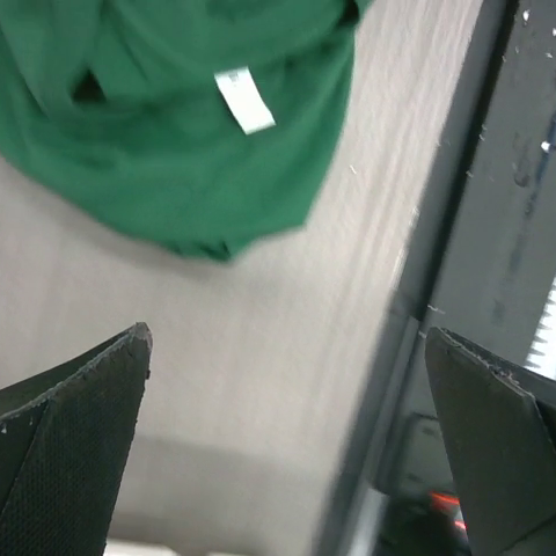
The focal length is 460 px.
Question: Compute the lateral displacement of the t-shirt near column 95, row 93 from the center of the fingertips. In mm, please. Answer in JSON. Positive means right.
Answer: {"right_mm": -103}

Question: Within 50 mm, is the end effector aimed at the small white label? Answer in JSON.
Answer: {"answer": true}

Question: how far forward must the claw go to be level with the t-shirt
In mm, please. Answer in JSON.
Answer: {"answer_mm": 142}

